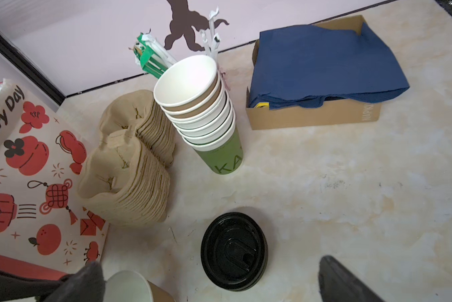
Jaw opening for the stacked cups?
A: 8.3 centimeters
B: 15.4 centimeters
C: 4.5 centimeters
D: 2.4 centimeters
A
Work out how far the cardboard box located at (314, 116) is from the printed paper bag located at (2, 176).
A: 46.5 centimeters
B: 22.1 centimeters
A
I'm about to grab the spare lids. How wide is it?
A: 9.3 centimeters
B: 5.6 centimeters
A
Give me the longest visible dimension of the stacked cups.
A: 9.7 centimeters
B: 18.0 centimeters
B
